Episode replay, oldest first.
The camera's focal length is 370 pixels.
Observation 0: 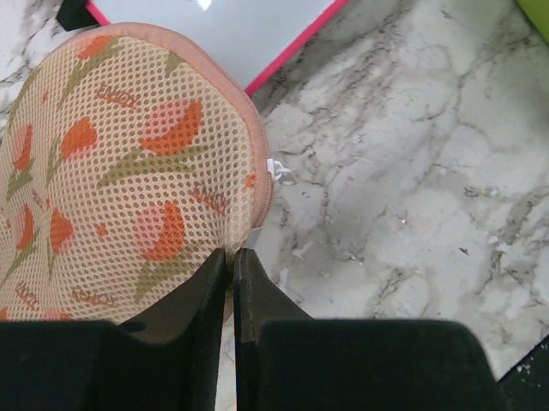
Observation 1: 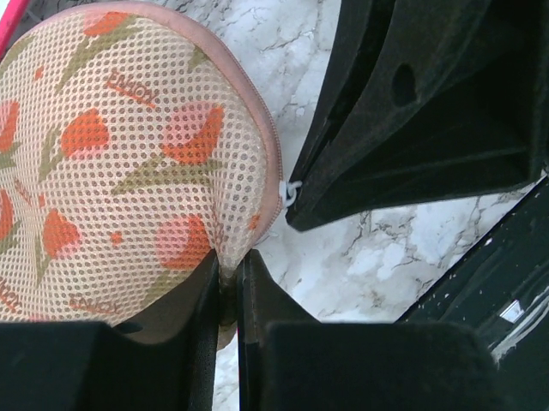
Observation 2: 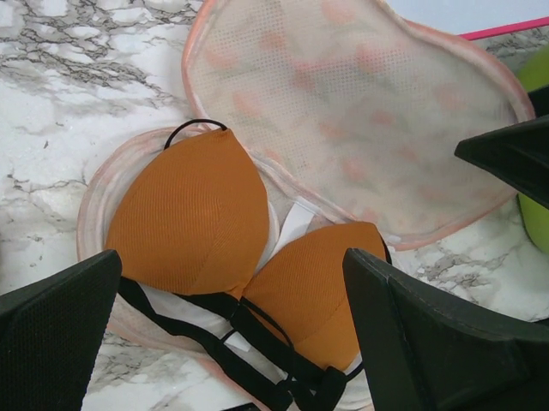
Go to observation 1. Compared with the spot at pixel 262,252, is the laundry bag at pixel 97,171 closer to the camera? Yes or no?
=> yes
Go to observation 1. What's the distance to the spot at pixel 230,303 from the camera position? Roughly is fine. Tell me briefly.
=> The camera is 13 centimetres from the spot at pixel 230,303.
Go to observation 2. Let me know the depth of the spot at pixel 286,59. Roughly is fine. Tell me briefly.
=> Roughly 33 centimetres.
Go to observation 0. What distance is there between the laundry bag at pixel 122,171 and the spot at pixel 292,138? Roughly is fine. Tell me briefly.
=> Straight line: 17 centimetres.
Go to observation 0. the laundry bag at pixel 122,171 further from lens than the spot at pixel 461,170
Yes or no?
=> no
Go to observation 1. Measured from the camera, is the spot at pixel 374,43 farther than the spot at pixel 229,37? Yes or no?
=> no
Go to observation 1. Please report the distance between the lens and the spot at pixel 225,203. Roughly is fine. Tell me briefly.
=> It's 13 centimetres away.
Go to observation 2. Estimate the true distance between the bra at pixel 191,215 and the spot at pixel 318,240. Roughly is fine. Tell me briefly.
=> About 12 centimetres apart.
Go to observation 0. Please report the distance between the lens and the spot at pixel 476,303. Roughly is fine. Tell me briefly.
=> About 30 centimetres.
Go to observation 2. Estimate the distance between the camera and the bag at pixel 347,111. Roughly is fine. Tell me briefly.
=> Around 34 centimetres.
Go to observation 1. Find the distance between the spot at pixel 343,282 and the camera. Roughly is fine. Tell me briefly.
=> Somewhere near 26 centimetres.
